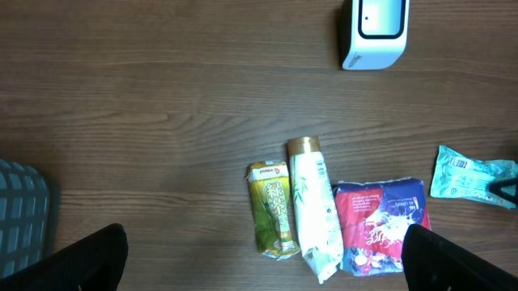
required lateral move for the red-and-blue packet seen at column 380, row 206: Right
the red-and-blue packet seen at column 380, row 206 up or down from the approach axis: Down
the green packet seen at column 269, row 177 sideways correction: Right by 1.3 cm
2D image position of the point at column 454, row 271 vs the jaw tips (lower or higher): Lower
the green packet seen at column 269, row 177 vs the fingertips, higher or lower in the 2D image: Higher
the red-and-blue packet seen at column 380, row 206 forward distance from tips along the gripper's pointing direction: 21.7 cm
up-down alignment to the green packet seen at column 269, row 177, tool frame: Down by 13.0 cm
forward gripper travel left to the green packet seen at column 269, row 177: 24.3 cm
